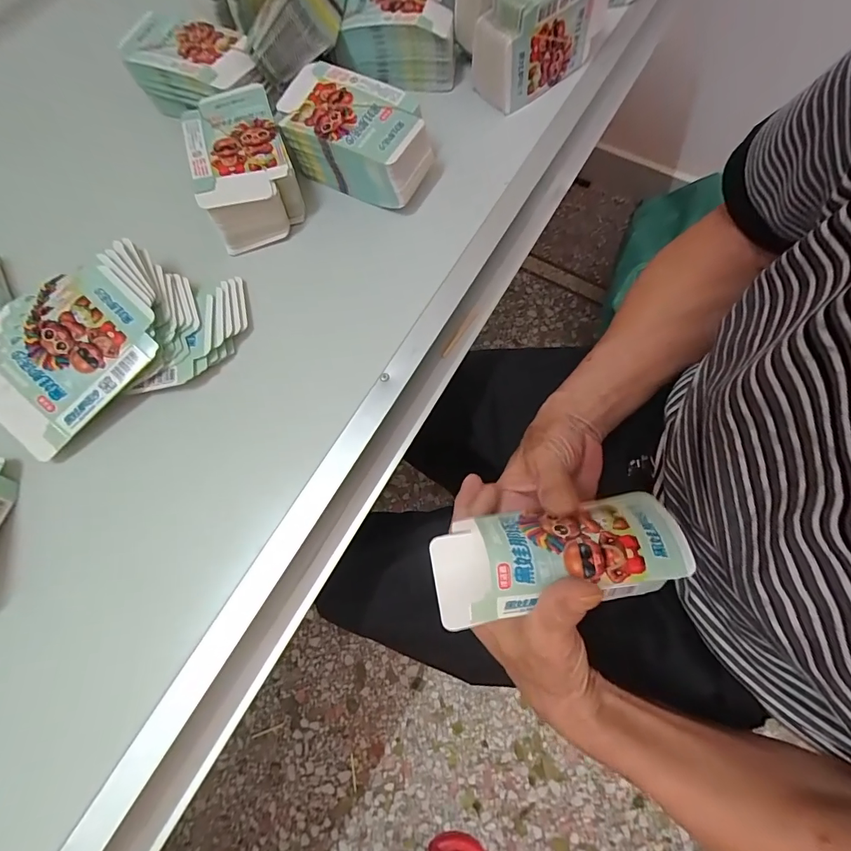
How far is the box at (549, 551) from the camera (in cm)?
25.4
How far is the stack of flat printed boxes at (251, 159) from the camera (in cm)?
40.5
